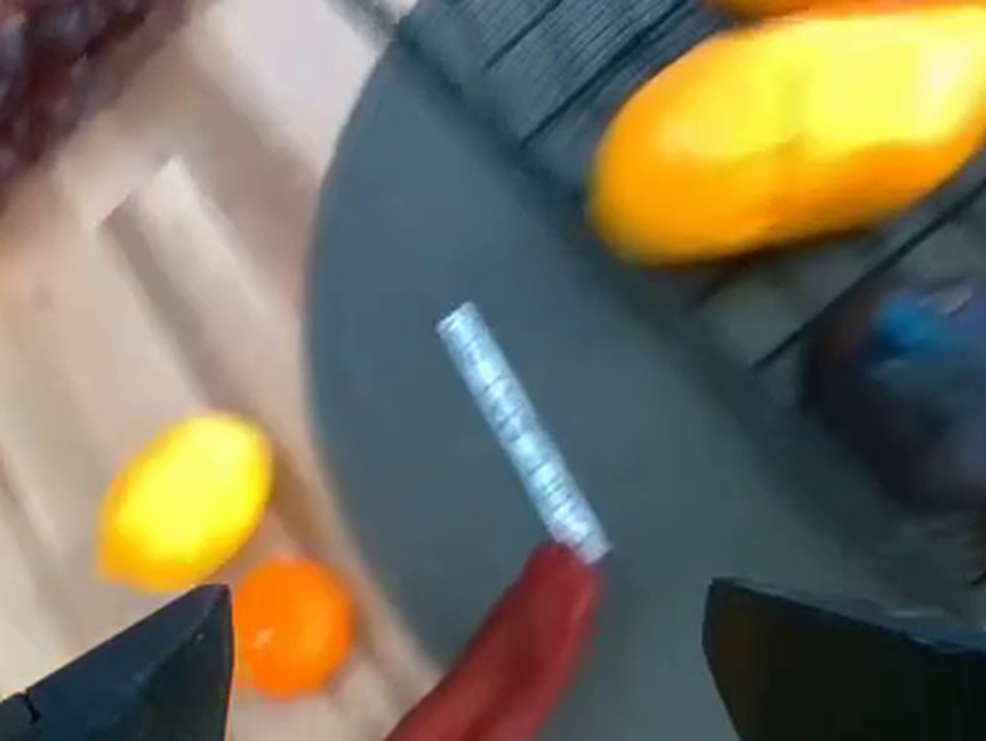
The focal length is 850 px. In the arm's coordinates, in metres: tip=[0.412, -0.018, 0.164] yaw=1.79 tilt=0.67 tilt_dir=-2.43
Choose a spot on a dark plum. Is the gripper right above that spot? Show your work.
Dark plum: pixel (956, 392)
Going straight down, the gripper lands at: (618, 639)
Gap right in the image ≈ 0.086 m
Gap up in the image ≈ 0.055 m
Image right, in the arm's axes = (cos(yaw), sin(yaw)) = (cos(1.79), sin(1.79)) = (-0.217, 0.976)
Image up, in the arm's axes = (-sin(yaw), cos(yaw)) = (-0.976, -0.217)
Move = gap right · image right + gap up · image up = 0.086 · (-0.217, 0.976) + 0.055 · (-0.976, -0.217) = (-0.072, 0.072) m
Goal = tip + move = (0.412, -0.018) + (-0.072, 0.072) = (0.340, 0.054) m
Length of the move = √((-0.072)² + 0.072²) = 0.102 m
Lined up (within 0.02 m)? 0.102 ≥ 0.02, so no
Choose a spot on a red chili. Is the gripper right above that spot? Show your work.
Red chili: pixel (455, 718)
Going straight down, the gripper lands at: (618, 639)
Gap right in the image ≈ -0.044 m
Gap up in the image ≈ -0.023 m
Image right, in the arm's axes = (cos(yaw), sin(yaw)) = (cos(1.79), sin(1.79)) = (-0.217, 0.976)
Image up, in the arm's axes = (-sin(yaw), cos(yaw)) = (-0.976, -0.217)
Move = gap right · image right + gap up · image up = -0.044 · (-0.217, 0.976) + (-0.023) · (-0.976, -0.217) = (0.032, -0.038) m
Goal = tip + move = (0.412, -0.018) + (0.032, -0.038) = (0.444, -0.056) m
Length of the move = √(0.032² + (-0.038)²) = 0.050 m
Lined up (within 0.02 m)? 0.050 ≥ 0.02, so no
